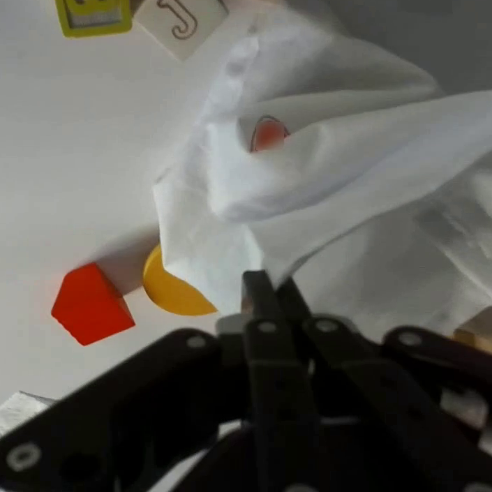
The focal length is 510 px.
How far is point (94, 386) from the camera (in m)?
0.104
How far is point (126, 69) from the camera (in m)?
0.262
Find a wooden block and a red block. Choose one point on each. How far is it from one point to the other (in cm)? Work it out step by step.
Wooden block: at (181, 15), depth ≈ 21.5 cm
Red block: at (91, 312), depth ≈ 32.9 cm
Gap across the image ≈ 15.2 cm
Depth gap = 32.9 − 21.5 = 11.4 cm
Total distance = √(gap across the image² + depth gap²) = √(15.2² + 11.4²) = 19.0 cm
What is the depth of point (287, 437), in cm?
8.2
